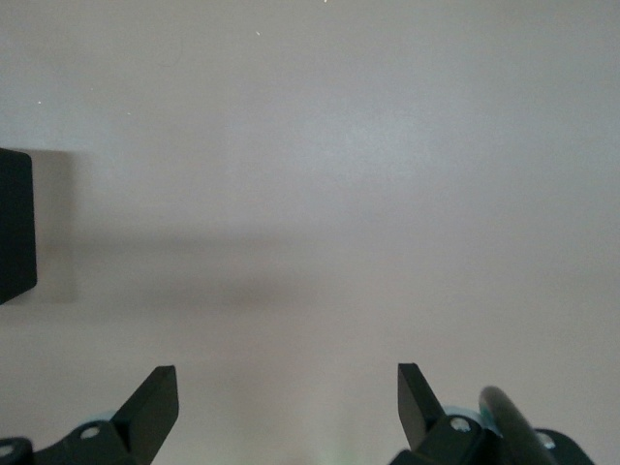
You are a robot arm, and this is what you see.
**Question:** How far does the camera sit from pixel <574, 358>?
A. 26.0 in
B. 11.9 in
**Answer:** A

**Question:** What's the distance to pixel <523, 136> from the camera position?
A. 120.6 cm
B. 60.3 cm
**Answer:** B

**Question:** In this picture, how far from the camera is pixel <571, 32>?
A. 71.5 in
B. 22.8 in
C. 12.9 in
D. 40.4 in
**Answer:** B

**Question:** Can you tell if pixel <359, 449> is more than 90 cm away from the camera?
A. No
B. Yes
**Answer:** A

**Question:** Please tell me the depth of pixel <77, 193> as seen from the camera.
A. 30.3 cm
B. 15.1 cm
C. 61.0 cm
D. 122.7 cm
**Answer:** C

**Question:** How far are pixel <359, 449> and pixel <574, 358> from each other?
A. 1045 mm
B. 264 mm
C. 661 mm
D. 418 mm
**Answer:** D

